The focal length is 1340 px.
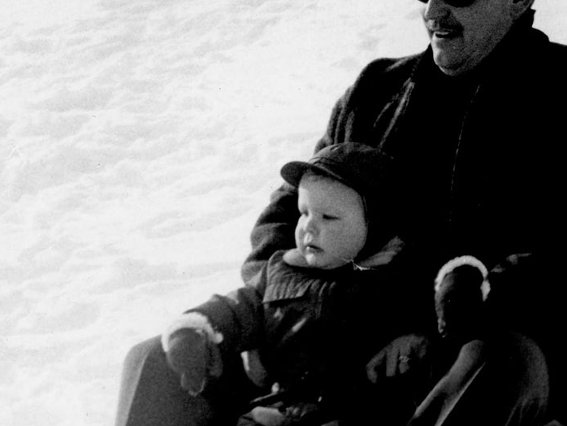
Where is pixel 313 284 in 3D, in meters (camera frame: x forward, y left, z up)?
(2.52, -0.06, -0.14)

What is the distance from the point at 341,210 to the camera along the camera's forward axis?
254 cm

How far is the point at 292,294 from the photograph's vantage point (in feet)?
8.28

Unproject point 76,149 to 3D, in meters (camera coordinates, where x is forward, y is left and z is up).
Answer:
(5.87, 0.90, 0.28)

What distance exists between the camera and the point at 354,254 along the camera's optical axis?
2558 millimetres

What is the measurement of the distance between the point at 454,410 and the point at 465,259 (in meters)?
0.28

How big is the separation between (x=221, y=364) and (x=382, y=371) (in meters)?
0.31

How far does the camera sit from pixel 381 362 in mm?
2410

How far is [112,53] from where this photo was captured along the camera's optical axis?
7.02 m

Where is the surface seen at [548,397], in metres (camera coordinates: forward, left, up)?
(2.46, -0.49, -0.34)

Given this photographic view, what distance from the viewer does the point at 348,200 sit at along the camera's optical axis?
100 inches

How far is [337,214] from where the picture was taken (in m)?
2.54

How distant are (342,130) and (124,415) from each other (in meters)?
0.80

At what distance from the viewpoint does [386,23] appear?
699cm

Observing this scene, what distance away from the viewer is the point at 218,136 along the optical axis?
593 cm
